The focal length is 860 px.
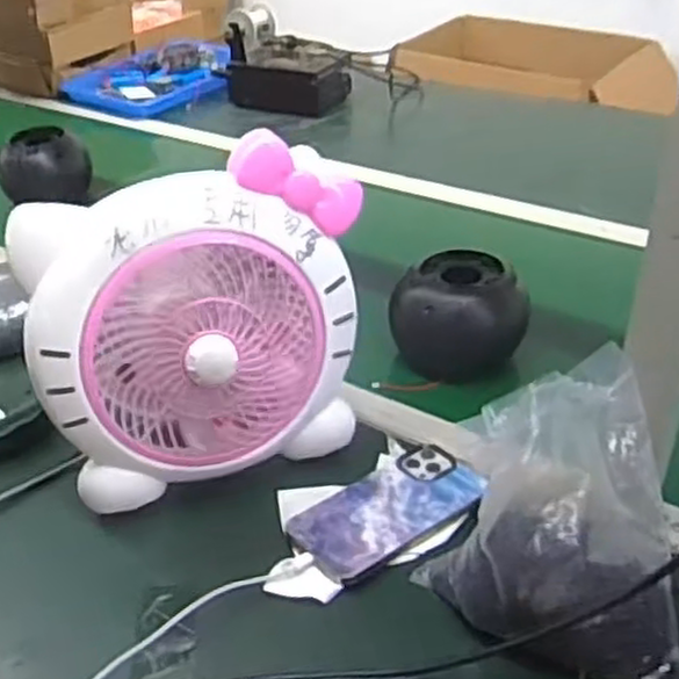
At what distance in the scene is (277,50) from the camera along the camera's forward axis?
4.903 ft

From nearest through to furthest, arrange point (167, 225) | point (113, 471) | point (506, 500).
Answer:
point (506, 500)
point (167, 225)
point (113, 471)

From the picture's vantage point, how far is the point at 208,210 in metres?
0.62

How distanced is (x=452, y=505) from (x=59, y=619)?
13.29 inches

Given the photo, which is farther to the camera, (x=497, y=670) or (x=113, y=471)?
(x=113, y=471)

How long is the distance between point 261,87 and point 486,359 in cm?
83.1

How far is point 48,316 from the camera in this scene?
61.3cm

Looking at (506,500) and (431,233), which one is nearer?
(506,500)

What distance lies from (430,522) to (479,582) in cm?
10.6

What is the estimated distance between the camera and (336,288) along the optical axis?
0.69 metres

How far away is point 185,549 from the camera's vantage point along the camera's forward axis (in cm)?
71.1

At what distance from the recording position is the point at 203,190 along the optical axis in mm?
620

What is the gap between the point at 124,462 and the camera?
0.66 metres

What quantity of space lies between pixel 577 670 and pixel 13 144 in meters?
1.01

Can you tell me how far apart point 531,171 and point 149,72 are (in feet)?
2.55

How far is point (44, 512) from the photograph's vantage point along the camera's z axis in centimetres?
71.5

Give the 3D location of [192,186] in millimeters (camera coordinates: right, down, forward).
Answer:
(-106, -107, 621)

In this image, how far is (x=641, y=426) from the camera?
600 millimetres

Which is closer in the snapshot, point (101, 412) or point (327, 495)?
point (101, 412)

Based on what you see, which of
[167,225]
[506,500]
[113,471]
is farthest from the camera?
[113,471]

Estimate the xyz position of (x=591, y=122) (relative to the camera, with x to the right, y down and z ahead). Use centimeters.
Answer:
(34.3, -29.4, 127.1)

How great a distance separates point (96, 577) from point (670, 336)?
0.48m

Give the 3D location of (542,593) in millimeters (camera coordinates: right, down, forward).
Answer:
(128, 162, 544)
